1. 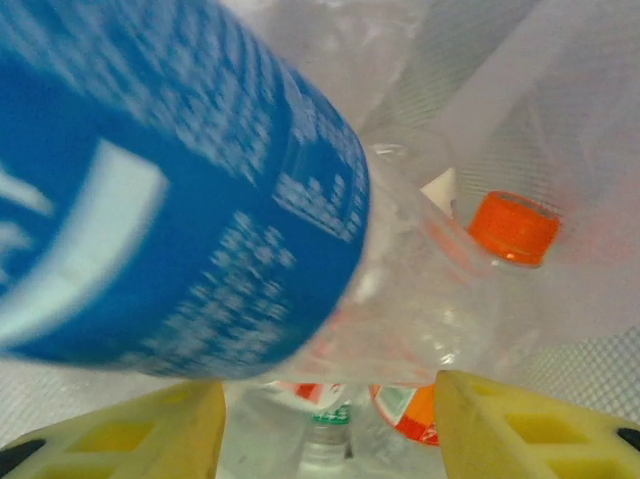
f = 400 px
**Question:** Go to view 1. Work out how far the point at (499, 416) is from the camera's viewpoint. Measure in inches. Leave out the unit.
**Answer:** 2.7

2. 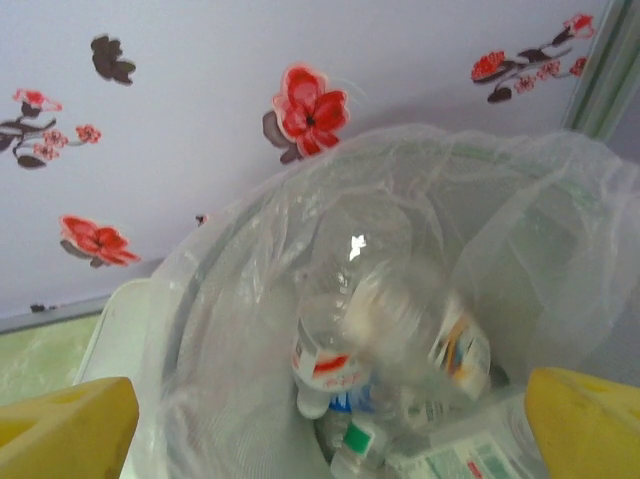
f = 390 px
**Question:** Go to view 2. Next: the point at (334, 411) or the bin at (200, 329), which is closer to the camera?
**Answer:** bin at (200, 329)

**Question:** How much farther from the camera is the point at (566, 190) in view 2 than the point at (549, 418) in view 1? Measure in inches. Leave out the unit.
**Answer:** 6.2

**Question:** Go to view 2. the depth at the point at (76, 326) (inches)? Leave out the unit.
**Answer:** 23.1

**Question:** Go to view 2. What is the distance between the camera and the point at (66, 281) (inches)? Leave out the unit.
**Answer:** 22.8

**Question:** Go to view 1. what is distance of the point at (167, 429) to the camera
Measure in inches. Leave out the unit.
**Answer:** 2.7

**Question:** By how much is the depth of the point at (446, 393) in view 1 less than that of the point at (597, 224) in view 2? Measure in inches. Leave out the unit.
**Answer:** 5.1

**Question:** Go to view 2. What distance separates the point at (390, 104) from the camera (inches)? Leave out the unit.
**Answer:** 14.9

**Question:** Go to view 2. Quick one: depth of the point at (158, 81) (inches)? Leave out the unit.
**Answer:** 13.2

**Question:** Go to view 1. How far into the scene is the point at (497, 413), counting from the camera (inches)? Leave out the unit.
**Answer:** 2.7

